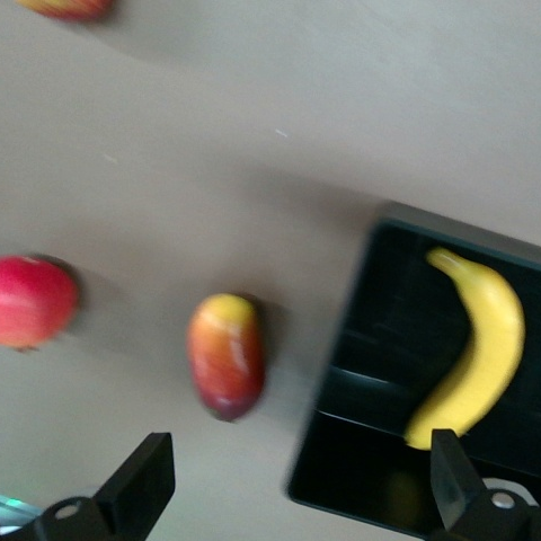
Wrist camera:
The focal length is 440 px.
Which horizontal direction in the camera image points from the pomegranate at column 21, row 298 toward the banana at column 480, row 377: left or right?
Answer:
right
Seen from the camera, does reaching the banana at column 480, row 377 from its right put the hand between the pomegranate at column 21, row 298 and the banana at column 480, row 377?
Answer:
no
